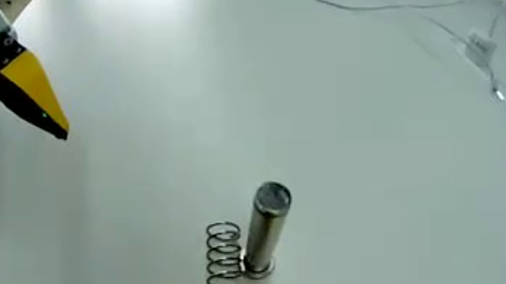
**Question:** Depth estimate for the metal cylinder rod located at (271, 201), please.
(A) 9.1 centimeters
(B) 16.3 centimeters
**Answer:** A

